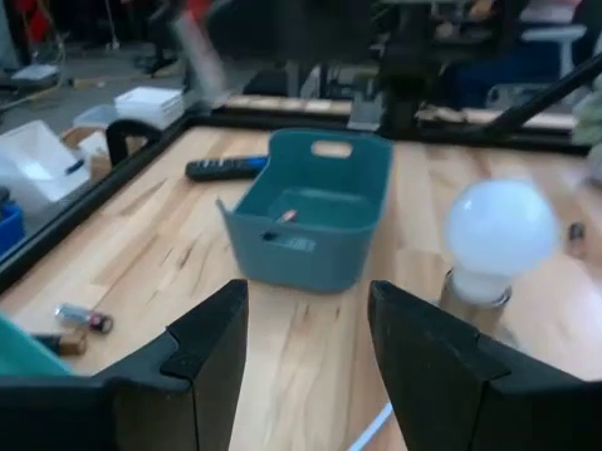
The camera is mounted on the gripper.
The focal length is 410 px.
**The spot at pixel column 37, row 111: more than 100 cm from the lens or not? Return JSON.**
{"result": true}

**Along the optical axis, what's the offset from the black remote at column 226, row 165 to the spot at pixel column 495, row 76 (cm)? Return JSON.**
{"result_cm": 173.5}

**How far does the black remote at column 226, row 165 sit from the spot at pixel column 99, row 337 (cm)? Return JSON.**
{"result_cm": 29.3}

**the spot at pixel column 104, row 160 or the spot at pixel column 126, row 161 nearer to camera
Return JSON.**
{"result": "spot at pixel column 126, row 161"}

